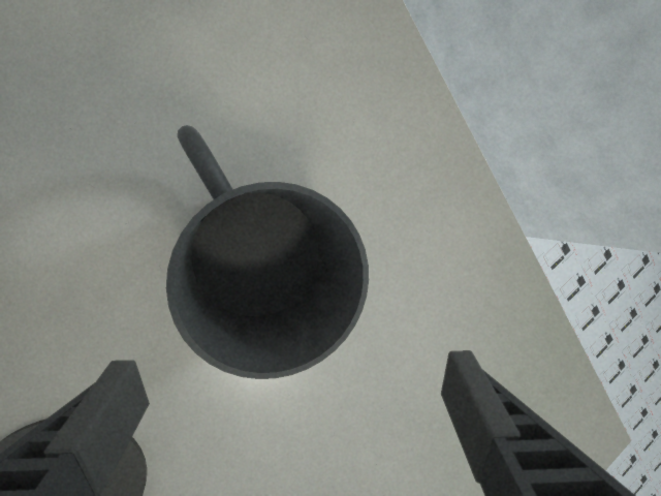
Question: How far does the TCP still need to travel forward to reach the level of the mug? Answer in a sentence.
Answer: Measured along the approach axis, the fingertips are short of the mug by 5.1 in.

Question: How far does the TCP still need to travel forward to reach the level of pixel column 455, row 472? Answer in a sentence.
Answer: Measured along the approach axis, the fingertips are short of pixel column 455, row 472 by 4.6 in.

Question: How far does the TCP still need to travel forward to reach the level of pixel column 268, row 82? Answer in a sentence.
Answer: Measured along the approach axis, the fingertips are short of pixel column 268, row 82 by 6.8 in.

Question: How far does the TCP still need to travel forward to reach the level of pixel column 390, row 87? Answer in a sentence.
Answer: Measured along the approach axis, the fingertips are short of pixel column 390, row 87 by 7.8 in.

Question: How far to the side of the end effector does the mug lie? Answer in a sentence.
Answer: The side offset from the fingertips to the mug works out to 1.2 in to the left.

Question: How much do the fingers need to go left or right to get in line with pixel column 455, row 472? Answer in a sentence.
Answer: Centering the tool tip on pixel column 455, row 472 calls for a sideways translation of 5.1 in to the right.

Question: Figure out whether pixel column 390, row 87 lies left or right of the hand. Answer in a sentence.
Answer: The side of the gripper that pixel column 390, row 87 is on is the right.

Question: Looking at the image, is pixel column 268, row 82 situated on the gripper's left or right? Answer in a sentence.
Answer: Relative to the end effector, pixel column 268, row 82 falls on the left.

